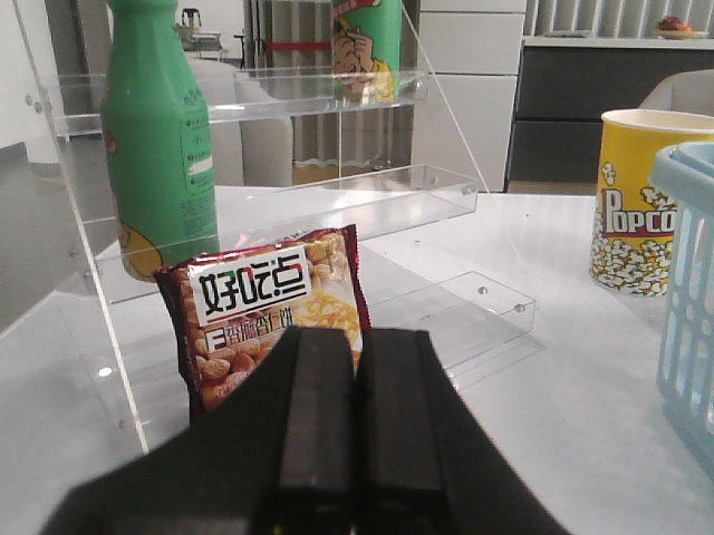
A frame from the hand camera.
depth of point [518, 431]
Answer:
0.387m from the camera.
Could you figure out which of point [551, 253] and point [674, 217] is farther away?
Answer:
Point [551, 253] is farther.
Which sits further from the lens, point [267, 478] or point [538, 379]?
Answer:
Point [538, 379], it's more distant.
